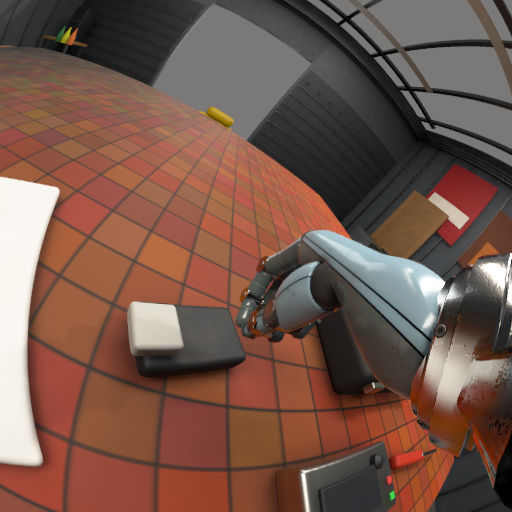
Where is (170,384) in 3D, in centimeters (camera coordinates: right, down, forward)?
(-9.2, 13.9, 19.7)

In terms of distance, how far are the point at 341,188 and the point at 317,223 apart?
14.887 ft

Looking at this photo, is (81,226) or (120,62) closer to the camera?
(81,226)

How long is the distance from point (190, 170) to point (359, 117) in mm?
5093

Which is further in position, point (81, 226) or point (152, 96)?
point (152, 96)

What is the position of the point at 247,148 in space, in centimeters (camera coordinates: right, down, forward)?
(-6.8, -86.2, 161.4)

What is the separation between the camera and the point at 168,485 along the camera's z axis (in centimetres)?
11.0

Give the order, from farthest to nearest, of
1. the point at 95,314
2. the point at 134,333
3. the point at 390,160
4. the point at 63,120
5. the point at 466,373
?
the point at 390,160, the point at 63,120, the point at 95,314, the point at 134,333, the point at 466,373

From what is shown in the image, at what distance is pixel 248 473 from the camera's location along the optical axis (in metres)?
0.159

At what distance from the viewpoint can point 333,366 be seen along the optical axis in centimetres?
35.2

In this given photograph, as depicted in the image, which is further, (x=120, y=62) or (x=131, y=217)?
(x=120, y=62)

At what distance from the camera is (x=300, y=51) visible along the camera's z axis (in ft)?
9.922

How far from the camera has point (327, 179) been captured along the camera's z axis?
16.113 feet

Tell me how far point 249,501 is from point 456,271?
4092 mm

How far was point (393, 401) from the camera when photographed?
0.425 meters

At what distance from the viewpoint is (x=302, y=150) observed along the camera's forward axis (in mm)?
4454

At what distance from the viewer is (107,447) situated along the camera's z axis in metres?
0.107

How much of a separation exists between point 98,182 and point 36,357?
1.075 feet

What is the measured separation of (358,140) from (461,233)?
3.068 metres

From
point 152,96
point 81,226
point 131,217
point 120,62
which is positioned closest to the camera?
point 81,226

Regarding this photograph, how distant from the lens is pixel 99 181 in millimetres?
328

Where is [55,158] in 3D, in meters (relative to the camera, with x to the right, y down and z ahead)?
(-0.398, -0.194, 0.274)

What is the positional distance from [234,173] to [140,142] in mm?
420
